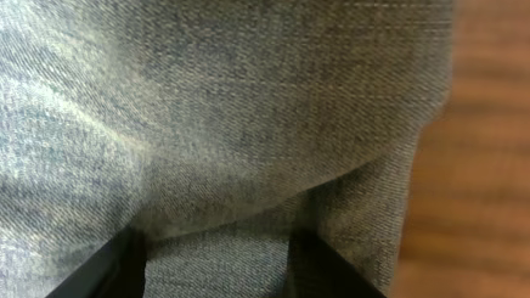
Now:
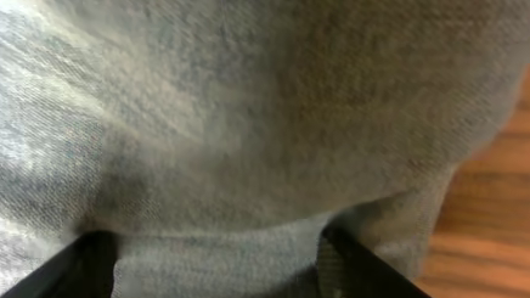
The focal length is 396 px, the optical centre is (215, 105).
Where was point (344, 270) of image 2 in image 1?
on the gripper
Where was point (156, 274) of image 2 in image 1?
out of view
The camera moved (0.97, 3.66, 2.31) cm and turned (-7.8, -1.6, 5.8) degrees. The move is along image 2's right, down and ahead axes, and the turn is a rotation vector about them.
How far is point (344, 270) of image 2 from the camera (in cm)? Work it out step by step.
In image 1: it moves with the camera, so can't triangulate
Depth ≈ 7.7 cm
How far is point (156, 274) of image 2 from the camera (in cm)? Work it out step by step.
In image 1: out of view, so can't triangulate
Depth ≈ 9.8 cm
